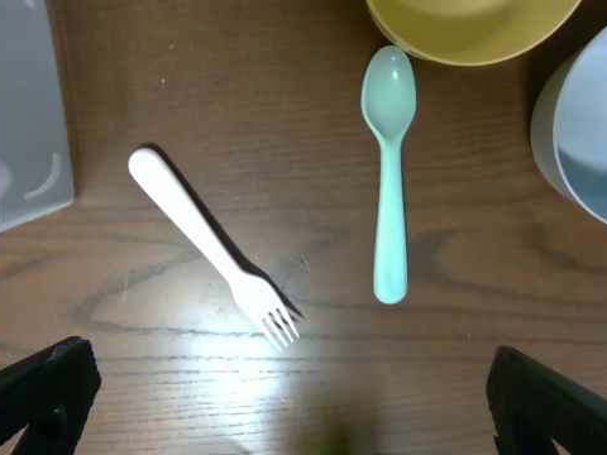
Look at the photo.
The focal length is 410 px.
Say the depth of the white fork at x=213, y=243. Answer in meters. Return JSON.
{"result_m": 0.268}

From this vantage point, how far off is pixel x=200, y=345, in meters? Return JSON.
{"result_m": 0.286}

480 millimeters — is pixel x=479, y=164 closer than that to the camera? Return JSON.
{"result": true}

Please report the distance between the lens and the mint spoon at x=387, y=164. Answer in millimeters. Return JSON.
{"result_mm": 257}

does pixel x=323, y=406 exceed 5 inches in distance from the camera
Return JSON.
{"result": true}

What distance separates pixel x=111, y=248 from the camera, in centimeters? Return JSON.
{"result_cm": 27.2}

